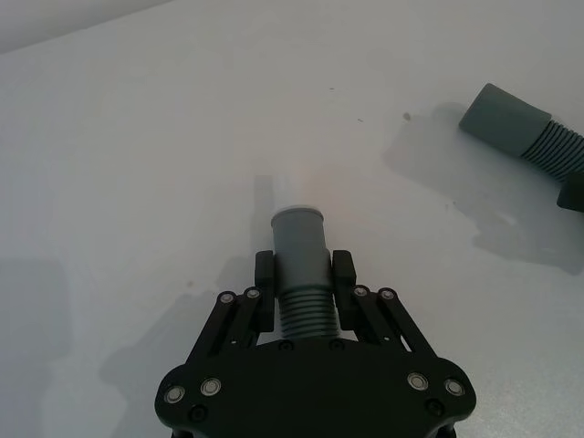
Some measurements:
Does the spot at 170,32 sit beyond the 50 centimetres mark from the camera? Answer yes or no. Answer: no
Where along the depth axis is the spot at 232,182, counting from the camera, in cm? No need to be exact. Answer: 16
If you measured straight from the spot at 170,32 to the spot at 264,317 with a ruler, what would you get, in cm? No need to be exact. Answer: 16
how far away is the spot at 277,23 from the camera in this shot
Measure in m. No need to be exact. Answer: 0.21
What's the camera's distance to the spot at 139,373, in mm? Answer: 124
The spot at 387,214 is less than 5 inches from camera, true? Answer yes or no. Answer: no
